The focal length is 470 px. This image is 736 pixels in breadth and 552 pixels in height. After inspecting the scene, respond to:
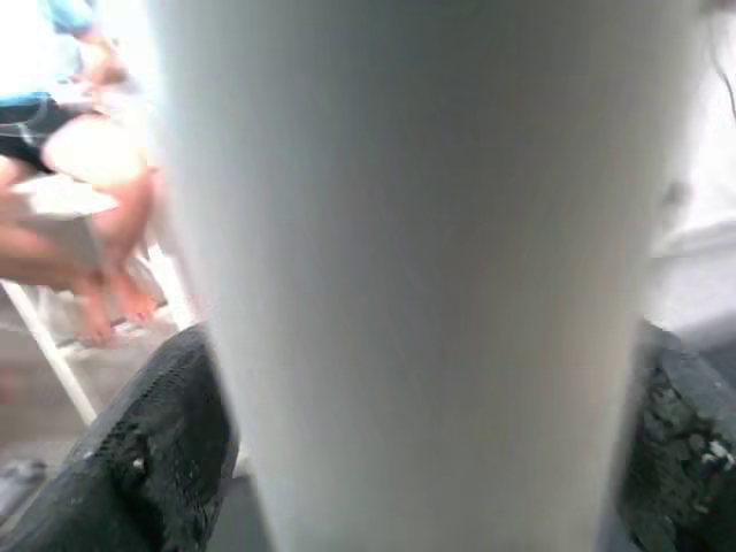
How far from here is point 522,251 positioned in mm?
45

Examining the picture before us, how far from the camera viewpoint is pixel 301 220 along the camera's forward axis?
0.045 metres

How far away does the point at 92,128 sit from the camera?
0.888 m

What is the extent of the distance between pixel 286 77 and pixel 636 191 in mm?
35

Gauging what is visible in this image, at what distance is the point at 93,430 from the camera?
6.1cm

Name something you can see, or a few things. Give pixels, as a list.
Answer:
- white tube (426, 277)

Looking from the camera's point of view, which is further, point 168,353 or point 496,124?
point 168,353

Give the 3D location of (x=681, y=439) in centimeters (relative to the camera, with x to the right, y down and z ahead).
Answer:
(4.1, 2.1, 6.2)

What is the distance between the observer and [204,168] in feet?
0.153

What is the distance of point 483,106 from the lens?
0.133 feet

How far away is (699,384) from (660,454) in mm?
11

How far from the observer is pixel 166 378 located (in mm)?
65

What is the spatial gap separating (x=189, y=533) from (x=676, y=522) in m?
0.067

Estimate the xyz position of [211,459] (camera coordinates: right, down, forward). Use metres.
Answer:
(-0.024, 0.027, 0.070)

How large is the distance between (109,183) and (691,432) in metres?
1.019

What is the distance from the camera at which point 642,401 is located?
0.206ft

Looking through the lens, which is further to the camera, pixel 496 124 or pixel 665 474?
pixel 665 474
